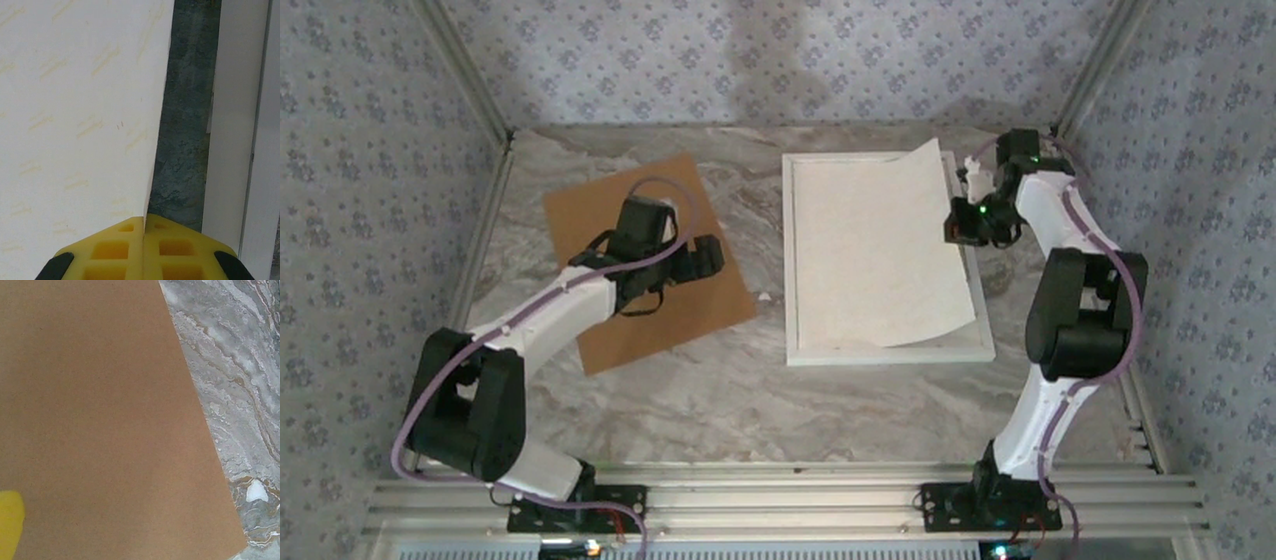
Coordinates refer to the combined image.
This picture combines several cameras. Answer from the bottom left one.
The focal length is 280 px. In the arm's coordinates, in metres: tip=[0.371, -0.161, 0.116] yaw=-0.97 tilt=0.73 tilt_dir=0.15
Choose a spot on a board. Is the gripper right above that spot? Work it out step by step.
Board: at (68, 374)
Going straight down, the gripper lands at: (107, 483)
Error right in the picture ≈ -0.028 m
Error up in the picture ≈ 0.072 m
Picture right, in the arm's axes = (cos(yaw), sin(yaw)) = (cos(-0.97), sin(-0.97)) = (0.565, -0.825)
Picture up, in the arm's axes = (-sin(yaw), cos(yaw)) = (0.825, 0.565)
Move = error right · picture right + error up · picture up = -0.028 · (0.565, -0.825) + 0.072 · (0.825, 0.565) = (0.044, 0.064) m
New position = tip + move = (0.371, -0.161) + (0.044, 0.064) = (0.415, -0.097) m
Length of the move = √(0.044² + 0.064²) = 0.078 m
Lined up (within 0.02 m)? 0.078 ≥ 0.02, so no
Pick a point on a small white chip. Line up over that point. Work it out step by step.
Small white chip: at (256, 491)
Going straight down, the gripper lands at: (107, 483)
Error right in the picture ≈ 0.120 m
Error up in the picture ≈ -0.011 m
Picture right, in the arm's axes = (cos(yaw), sin(yaw)) = (cos(-0.97), sin(-0.97)) = (0.565, -0.825)
Picture up, in the arm's axes = (-sin(yaw), cos(yaw)) = (0.825, 0.565)
Move = error right · picture right + error up · picture up = 0.120 · (0.565, -0.825) + (-0.011) · (0.825, 0.565) = (0.059, -0.105) m
New position = tip + move = (0.371, -0.161) + (0.059, -0.105) = (0.430, -0.266) m
Length of the move = √(0.059² + (-0.105)²) = 0.120 m
Lined up to begin with (within 0.02 m)? 0.120 ≥ 0.02, so no
